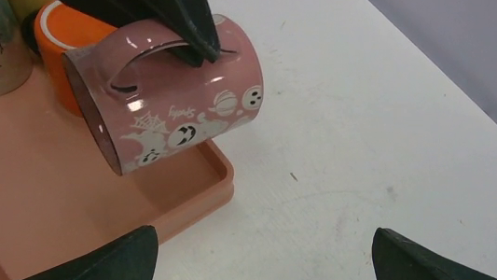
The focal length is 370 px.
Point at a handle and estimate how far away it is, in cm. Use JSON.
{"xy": [136, 41], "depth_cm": 18.1}
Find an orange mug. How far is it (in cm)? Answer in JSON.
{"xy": [63, 28], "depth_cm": 31.7}
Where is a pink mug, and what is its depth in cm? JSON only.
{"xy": [150, 106], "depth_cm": 21.7}
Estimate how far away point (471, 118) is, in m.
0.564
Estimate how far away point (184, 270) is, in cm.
35.1
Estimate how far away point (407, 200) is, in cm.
45.9
